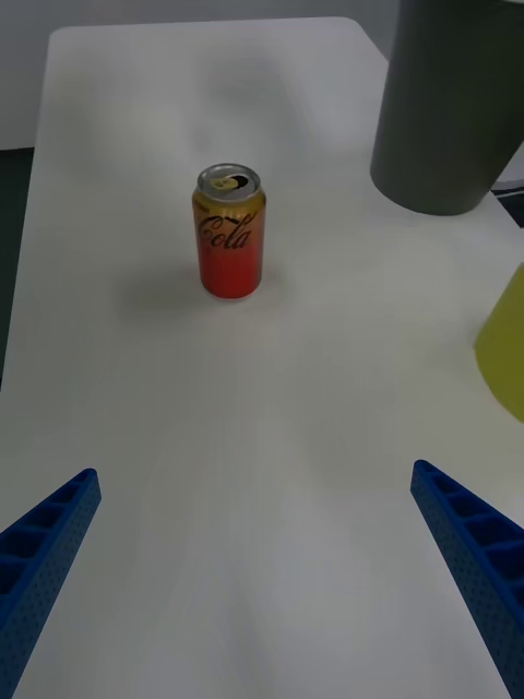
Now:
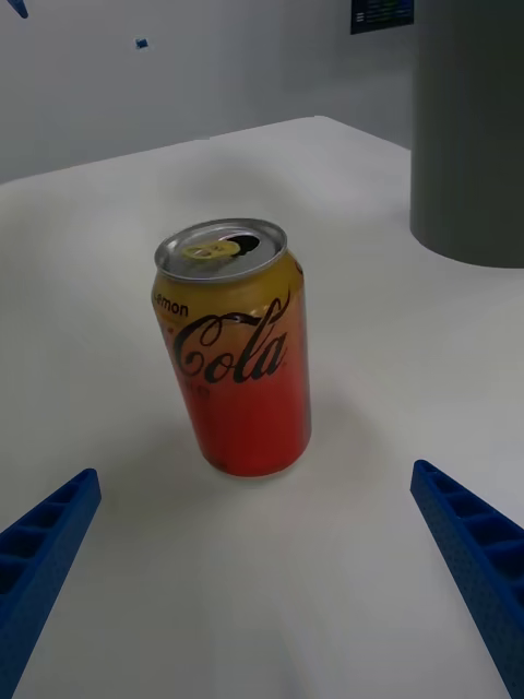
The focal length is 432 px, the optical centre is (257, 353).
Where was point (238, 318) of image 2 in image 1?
[230, 219]
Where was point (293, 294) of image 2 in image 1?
[258, 212]
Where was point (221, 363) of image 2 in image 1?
[219, 237]
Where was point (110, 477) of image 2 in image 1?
[151, 285]
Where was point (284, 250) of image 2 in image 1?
[258, 189]
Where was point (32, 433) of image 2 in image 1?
[106, 254]
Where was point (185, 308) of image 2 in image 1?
[207, 210]
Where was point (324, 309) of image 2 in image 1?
[290, 215]
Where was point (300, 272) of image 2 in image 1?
[265, 200]
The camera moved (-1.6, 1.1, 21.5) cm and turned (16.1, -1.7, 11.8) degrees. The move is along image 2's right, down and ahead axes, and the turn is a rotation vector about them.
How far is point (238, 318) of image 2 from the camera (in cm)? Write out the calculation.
In image 1: (230, 219)
Lens distortion: small
Corrected for the turn = (230, 219) rotated by (-16.1, 1.7, -11.8) degrees = (230, 350)
Parallax in y = 350 - 318 = 32 px
Pixels from centre = 350 - 353 = -3 px
Depth = (focal length * move down - pixels from centre * move ahead) / parallax = (432 * 1.1 - (-3) * 21.5) / 32 = (475.2 - (-64.5)) / 32 = 539.7 / 32 = 16.9 cm
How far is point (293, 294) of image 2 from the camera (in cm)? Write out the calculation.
In image 1: (258, 212)
Lens distortion: small
Corrected for the turn = (258, 212) rotated by (-16.1, 1.7, -11.8) degrees = (255, 339)
Parallax in y = 339 - 294 = 45 px
Pixels from centre = 339 - 353 = -14 px
Depth = (focal length * move down - pixels from centre * move ahead) / parallax = (432 * 1.1 - (-14) * 21.5) / 45 = (475.2 - (-301)) / 45 = 776.2 / 45 = 17.2 cm
